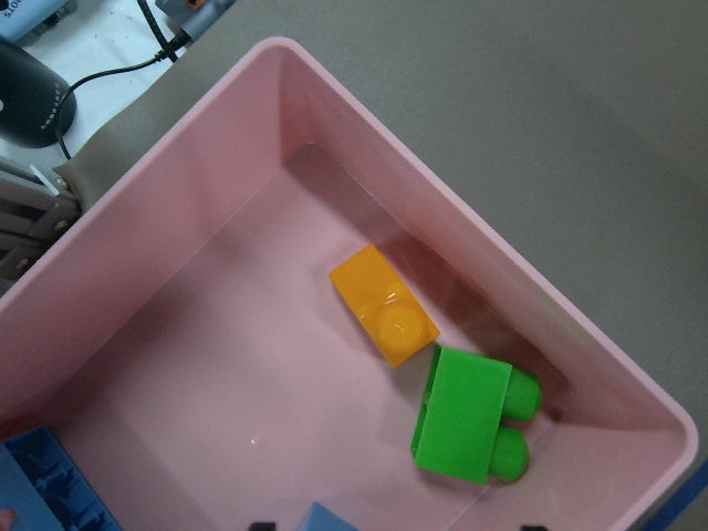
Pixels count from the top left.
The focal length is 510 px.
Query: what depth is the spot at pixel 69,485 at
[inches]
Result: about 11.8in
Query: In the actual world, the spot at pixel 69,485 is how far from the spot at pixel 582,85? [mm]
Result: about 389mm
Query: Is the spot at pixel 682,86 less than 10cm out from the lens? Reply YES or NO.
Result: NO
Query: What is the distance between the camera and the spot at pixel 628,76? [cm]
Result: about 31.0cm
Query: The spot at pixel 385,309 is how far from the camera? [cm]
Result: about 25.8cm
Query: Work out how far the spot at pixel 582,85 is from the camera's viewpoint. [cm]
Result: about 31.2cm
